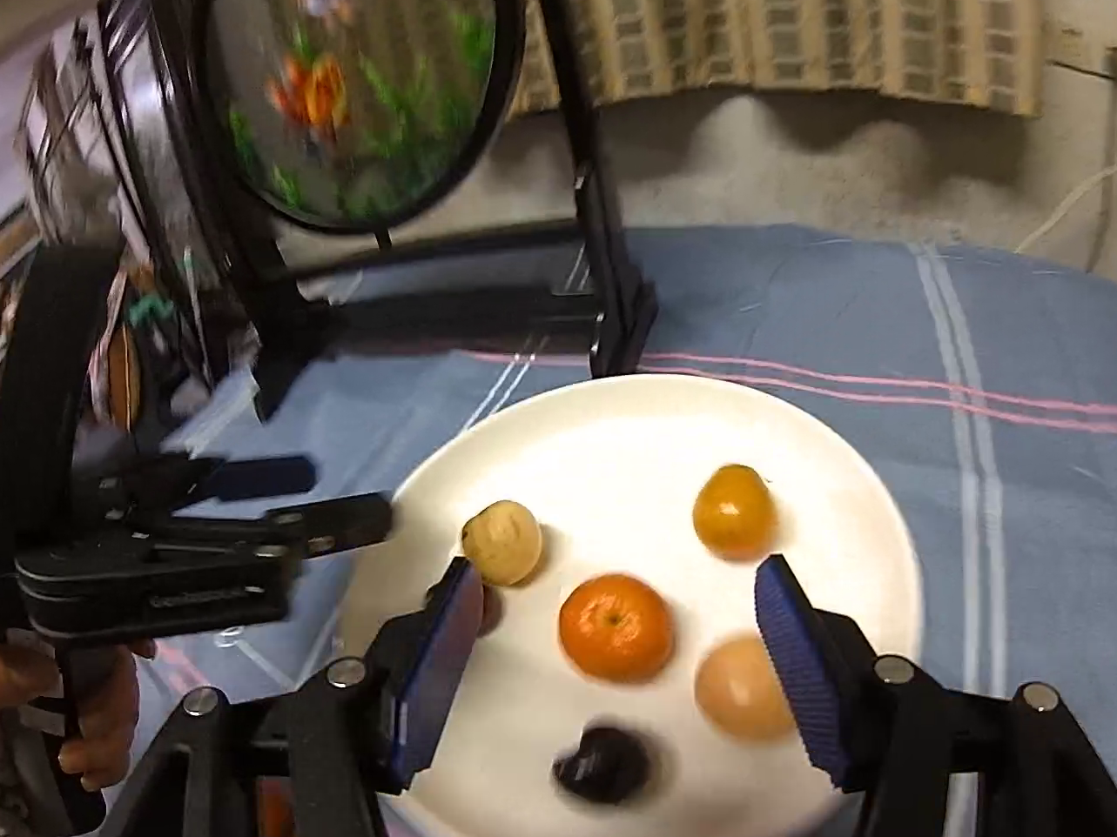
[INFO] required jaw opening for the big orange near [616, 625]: 4.4 centimetres
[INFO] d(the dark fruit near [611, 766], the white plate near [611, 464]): 16.5 centimetres
